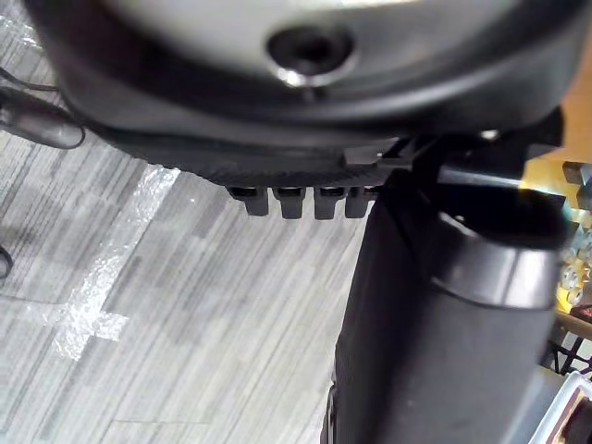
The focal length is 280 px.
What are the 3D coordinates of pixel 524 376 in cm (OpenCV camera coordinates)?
(3.3, 2.1, 4.2)

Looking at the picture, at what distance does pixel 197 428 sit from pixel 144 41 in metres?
1.102

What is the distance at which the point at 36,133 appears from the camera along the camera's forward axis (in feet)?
1.477

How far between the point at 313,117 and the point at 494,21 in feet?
0.083

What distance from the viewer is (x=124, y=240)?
0.604 meters

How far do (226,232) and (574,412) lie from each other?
962mm

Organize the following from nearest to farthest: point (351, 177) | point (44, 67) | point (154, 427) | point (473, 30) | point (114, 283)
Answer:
point (473, 30) < point (351, 177) < point (44, 67) < point (114, 283) < point (154, 427)

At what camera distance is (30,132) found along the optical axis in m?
0.444

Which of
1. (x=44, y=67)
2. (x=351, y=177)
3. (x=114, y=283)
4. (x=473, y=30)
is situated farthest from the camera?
(x=114, y=283)

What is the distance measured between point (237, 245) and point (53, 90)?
0.463 meters

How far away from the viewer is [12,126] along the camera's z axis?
42.6 centimetres

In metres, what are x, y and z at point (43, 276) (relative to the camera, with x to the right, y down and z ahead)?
(-0.542, 0.079, 0.556)

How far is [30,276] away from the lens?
0.545 metres

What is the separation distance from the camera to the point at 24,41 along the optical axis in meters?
0.450

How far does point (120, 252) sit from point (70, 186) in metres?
0.161

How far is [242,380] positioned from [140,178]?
0.687 metres

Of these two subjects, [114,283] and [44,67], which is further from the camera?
[114,283]

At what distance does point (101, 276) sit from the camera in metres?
0.605

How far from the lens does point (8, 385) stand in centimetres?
58.0

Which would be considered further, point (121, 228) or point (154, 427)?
point (154, 427)

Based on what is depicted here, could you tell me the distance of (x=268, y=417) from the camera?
3.360 feet

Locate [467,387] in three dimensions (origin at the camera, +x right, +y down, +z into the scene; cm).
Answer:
(2.5, 2.4, 4.4)

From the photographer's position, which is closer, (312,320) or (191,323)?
(191,323)
